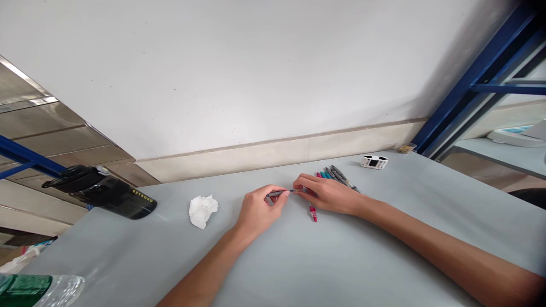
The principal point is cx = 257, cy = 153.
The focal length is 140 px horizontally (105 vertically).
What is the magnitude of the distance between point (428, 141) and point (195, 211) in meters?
0.73

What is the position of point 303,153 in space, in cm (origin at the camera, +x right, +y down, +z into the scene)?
(15.6, 0.1, 46.0)

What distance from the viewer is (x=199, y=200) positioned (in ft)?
1.22

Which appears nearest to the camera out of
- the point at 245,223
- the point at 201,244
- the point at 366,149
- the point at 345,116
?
the point at 245,223

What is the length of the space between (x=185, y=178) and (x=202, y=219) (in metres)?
0.29

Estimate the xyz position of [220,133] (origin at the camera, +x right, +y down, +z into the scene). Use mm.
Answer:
(-112, -79, 410)

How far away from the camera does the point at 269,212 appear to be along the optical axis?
269 mm

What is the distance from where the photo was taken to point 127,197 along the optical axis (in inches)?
14.04

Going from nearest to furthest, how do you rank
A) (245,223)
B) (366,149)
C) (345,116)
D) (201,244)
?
(245,223) < (201,244) < (345,116) < (366,149)

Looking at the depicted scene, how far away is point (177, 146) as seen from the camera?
441mm

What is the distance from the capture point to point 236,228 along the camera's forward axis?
26.1cm

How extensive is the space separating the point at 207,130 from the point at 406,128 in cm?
59.4

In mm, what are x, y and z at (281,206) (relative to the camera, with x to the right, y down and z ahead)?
(49, 147, 279)

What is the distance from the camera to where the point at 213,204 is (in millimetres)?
367

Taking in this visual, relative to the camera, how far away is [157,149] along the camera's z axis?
0.44 metres

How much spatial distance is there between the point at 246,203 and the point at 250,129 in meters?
0.26

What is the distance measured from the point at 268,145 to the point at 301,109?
6.47 inches

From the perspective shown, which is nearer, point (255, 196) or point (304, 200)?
point (255, 196)

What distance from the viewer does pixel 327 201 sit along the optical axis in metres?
0.27

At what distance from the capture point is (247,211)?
27.1 centimetres

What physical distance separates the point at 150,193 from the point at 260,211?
422 millimetres

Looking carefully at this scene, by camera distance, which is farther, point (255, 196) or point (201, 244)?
point (201, 244)
